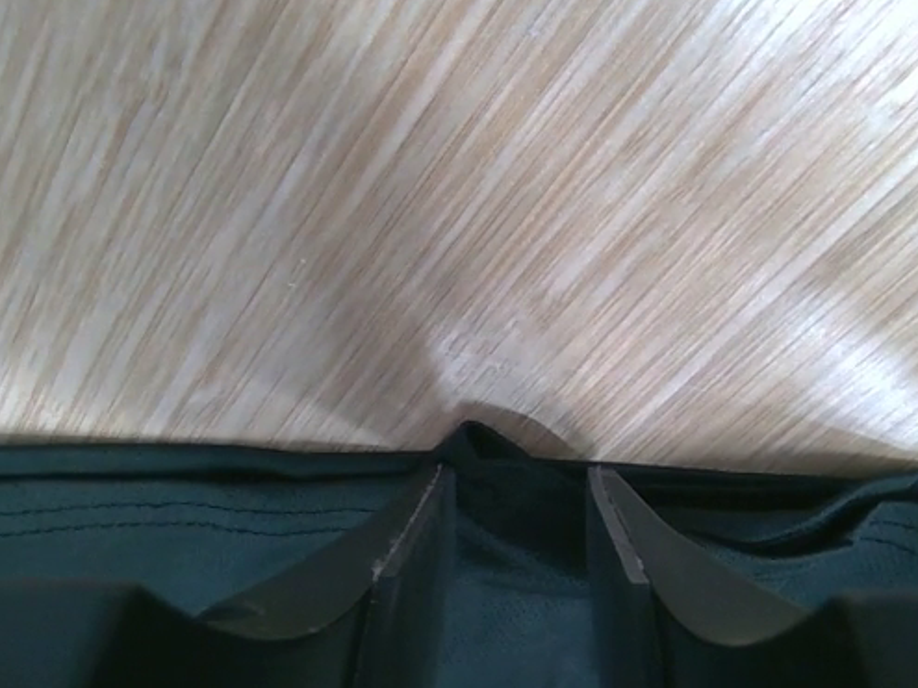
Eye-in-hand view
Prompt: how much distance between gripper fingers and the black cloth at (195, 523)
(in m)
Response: 0.066

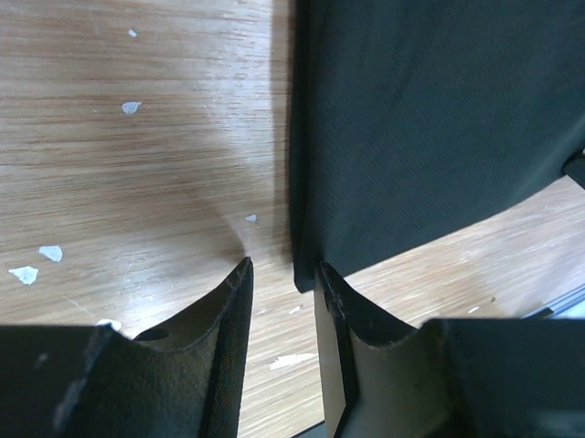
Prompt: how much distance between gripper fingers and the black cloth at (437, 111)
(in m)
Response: 0.095

